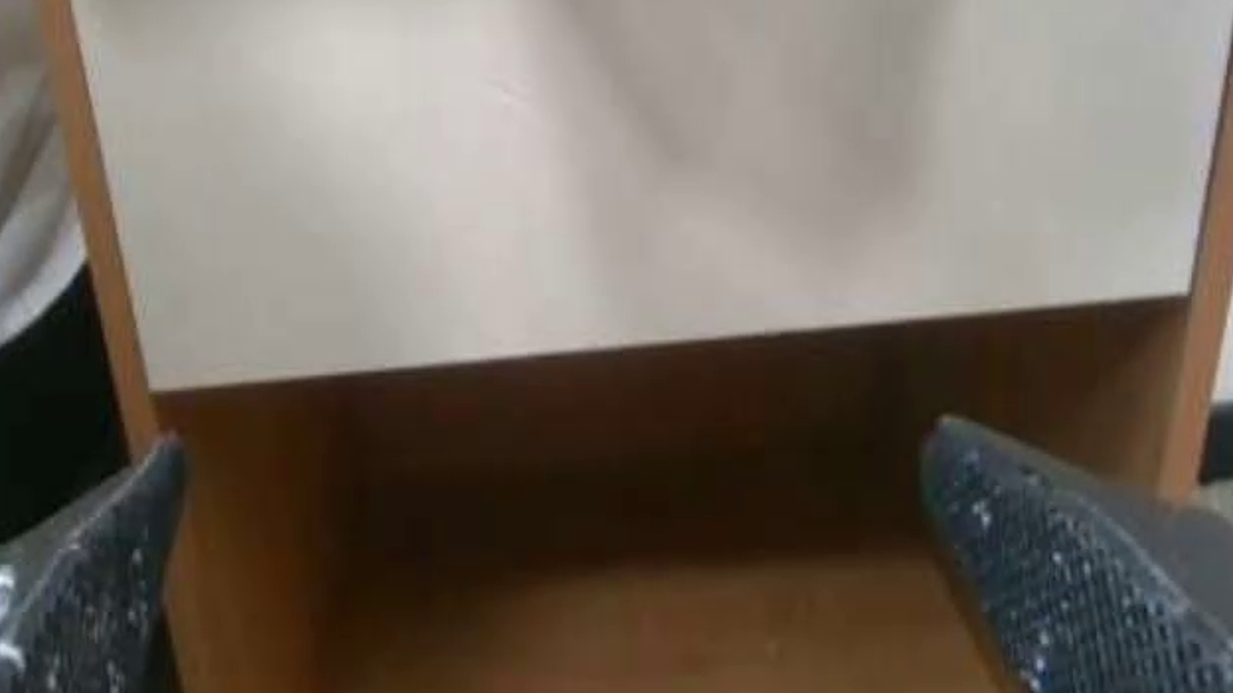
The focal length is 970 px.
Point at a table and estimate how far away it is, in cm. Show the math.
Position in the image: (637, 158)
Edges: (118, 367), (1216, 340)
Size in pixels = sqrt((1216 - 118)^2 + (367 - 340)^2) = 1098 px
True size ≈ 39.4 cm
Distance from the camera = focal length * true size / size in pixels = 970 * 39.4 / 1098 = 34.8 cm
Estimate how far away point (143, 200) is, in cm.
33.6
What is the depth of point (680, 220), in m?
0.33
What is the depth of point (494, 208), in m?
0.33
